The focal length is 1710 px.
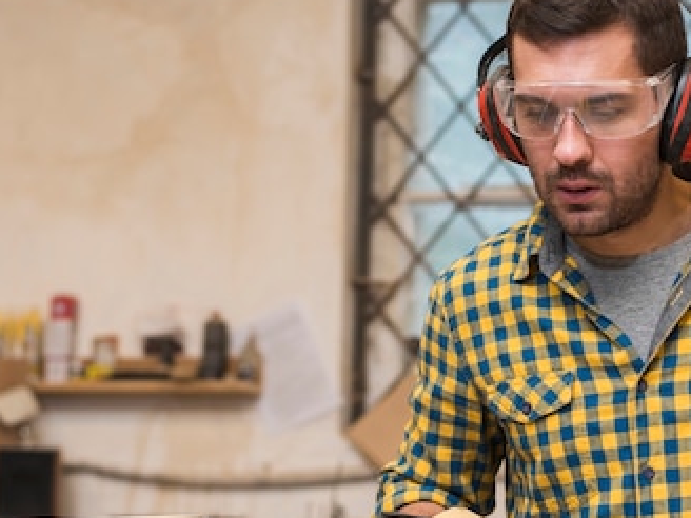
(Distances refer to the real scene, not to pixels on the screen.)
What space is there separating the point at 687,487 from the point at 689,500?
14 millimetres

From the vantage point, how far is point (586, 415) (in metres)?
1.90

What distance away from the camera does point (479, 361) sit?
6.56 feet

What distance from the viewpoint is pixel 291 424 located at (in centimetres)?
454

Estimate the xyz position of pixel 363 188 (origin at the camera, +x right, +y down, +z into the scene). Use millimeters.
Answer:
(48, -189, 4581)

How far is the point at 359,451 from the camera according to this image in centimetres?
446

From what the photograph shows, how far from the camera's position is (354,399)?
14.8 ft

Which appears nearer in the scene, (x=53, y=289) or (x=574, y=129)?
(x=574, y=129)

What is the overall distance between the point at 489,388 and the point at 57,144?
10.1 feet

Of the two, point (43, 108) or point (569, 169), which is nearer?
point (569, 169)

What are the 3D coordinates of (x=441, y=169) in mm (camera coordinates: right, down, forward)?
(255, -238, 4535)

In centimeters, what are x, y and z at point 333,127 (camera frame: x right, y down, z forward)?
(-3, -35, 455)

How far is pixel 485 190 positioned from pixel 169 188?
88cm

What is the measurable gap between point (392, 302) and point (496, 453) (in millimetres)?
2439

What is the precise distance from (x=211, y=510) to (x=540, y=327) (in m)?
2.79

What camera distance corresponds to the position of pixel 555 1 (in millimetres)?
1874

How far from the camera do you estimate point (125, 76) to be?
188 inches

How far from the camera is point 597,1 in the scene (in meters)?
1.86

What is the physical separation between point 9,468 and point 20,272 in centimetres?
60

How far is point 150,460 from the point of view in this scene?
4.70m

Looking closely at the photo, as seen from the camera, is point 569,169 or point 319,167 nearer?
point 569,169
